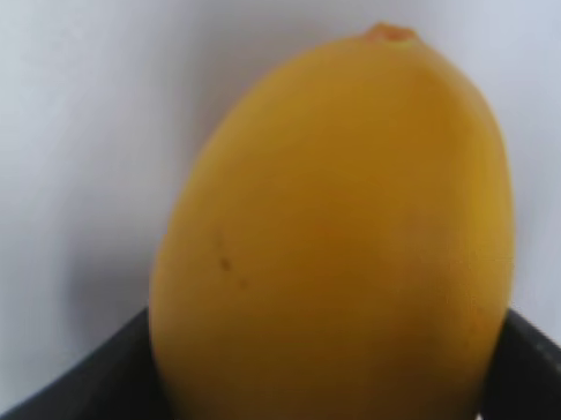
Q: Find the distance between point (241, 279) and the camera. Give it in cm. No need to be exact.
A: 8
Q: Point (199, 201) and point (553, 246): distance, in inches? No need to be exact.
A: 4
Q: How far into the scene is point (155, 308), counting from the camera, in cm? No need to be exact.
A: 10
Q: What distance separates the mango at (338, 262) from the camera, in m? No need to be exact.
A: 0.08
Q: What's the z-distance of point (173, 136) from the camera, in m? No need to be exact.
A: 0.12
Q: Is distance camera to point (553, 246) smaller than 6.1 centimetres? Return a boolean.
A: false
